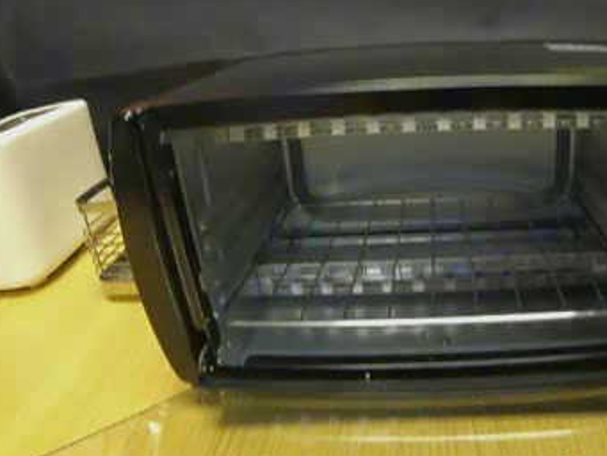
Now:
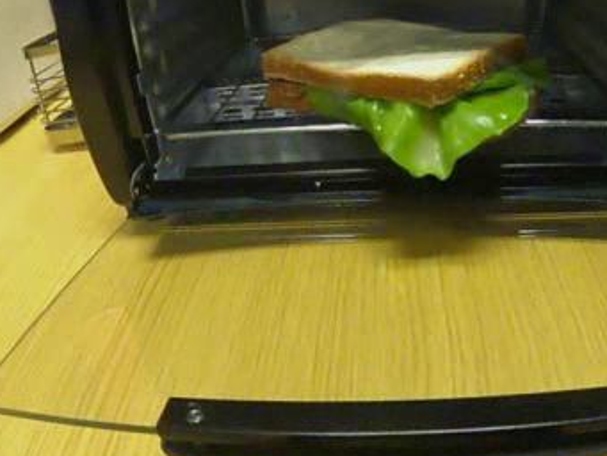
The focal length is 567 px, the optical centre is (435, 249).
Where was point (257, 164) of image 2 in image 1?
[311, 355]
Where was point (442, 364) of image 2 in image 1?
out of view
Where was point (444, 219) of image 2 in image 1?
[479, 399]
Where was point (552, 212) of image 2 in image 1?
[578, 390]
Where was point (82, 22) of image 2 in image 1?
[145, 221]
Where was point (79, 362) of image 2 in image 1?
out of view
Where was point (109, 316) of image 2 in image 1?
out of view
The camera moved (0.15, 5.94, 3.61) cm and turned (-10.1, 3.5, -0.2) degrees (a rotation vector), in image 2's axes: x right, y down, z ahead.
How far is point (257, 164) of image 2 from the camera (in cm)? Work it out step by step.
In image 1: (311, 355)
Lens distortion: too large to triangulate
Depth by eye ≈ 28.1 cm
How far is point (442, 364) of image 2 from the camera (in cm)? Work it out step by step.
In image 1: out of view, so can't triangulate
Depth by eye ≈ 22.0 cm
